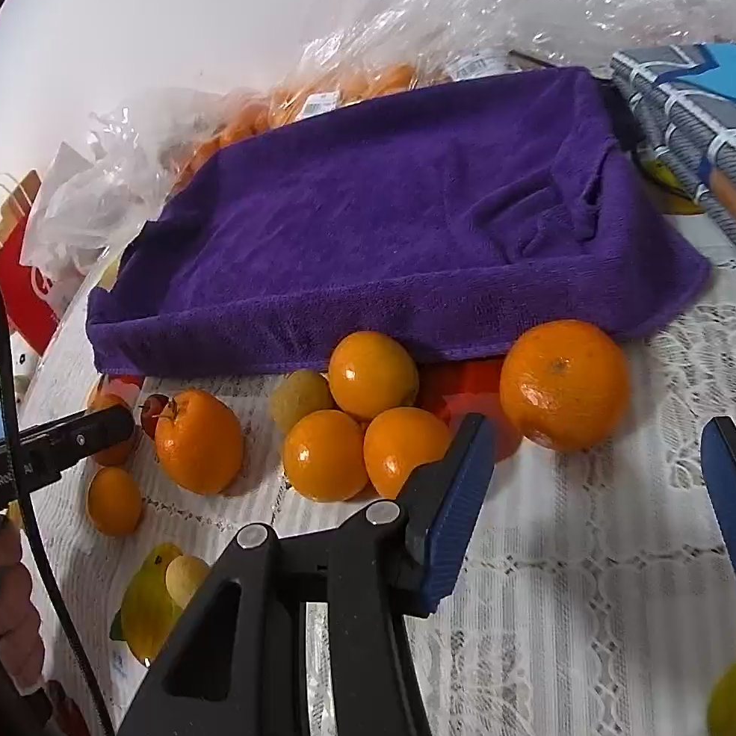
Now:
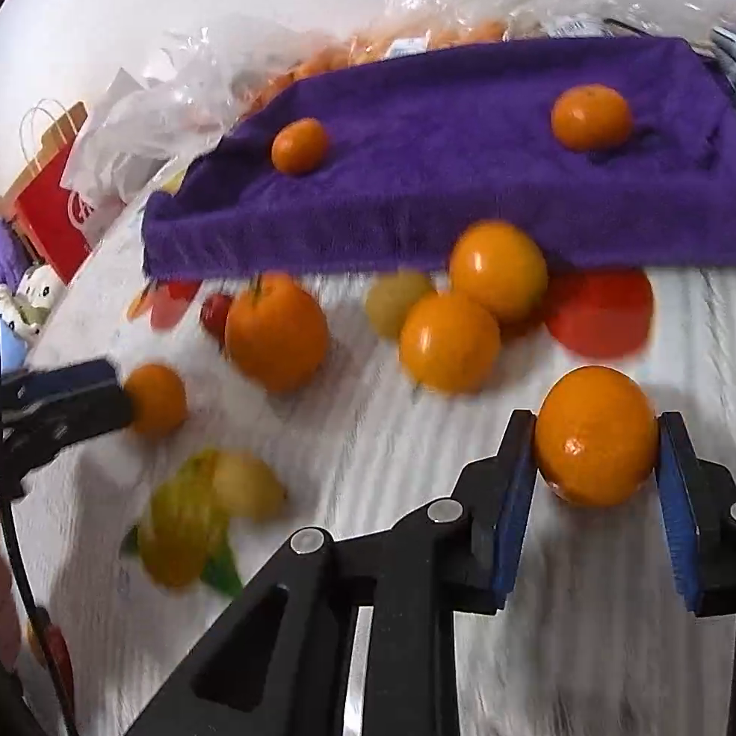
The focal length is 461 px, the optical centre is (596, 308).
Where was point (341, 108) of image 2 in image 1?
[259, 178]
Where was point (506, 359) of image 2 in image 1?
hidden
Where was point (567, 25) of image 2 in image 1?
[469, 65]
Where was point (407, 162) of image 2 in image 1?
[311, 241]
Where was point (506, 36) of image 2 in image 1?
[412, 82]
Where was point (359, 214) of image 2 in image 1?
[253, 321]
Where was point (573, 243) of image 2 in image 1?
[443, 337]
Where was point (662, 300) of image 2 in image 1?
hidden
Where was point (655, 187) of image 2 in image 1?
[513, 276]
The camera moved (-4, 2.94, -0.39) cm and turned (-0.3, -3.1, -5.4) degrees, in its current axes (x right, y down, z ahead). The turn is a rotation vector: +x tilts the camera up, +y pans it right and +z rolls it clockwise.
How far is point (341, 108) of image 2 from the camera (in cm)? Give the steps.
Same point in image 1: (259, 178)
Lens distortion: too large to triangulate
Estimated depth ≈ 30.3 cm
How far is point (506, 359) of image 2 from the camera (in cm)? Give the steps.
Same point in image 1: hidden, so can't triangulate
Estimated depth ≈ 15.7 cm
